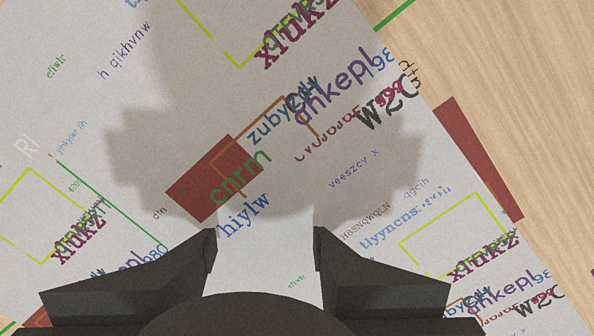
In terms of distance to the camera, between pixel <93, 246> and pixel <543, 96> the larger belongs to pixel <93, 246>.
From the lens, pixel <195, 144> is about 4.6 inches away.
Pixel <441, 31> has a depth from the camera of 4.1 inches.
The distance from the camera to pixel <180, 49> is 4.1 inches.
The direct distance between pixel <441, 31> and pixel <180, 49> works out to 3.5 inches.
